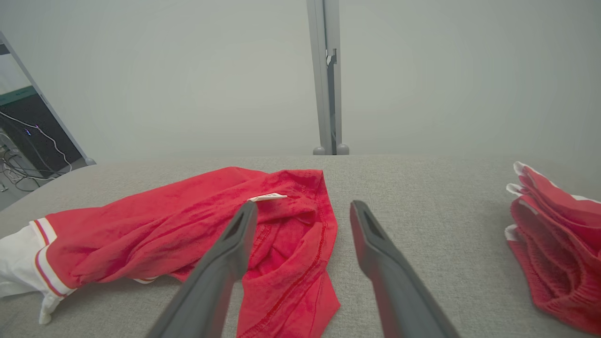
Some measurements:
- Tell me whether point (382, 247) is closer to the camera than point (370, 307). Answer in JSON.
- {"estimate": true}
- Let me know the depth of point (361, 108). Report lengths in millimeters. A rough figure will do. Answer in JSON.
- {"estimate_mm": 644}
- Depth estimate for the garment at (188, 221), please. Report lengths in millimeters. A rough figure will do. Answer in JSON.
- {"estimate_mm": 208}
- how far away is point (337, 70) from the camera in this shot
Report lengths in millimeters. A rough figure will do. Answer in JSON.
- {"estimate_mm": 599}
- What's the range from the camera to point (458, 319)? Report lengths in millimeters. A rough figure will do. Answer in JSON.
- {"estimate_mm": 175}
- Can you tell me which is farther away, point (184, 228) or point (293, 190)? Answer in JSON.
- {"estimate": "point (293, 190)"}
- Please estimate how far point (370, 307) lies from the garment at (188, 221). Report lengths in millimeters. A rough figure will do. Answer in JSON.
- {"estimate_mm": 173}
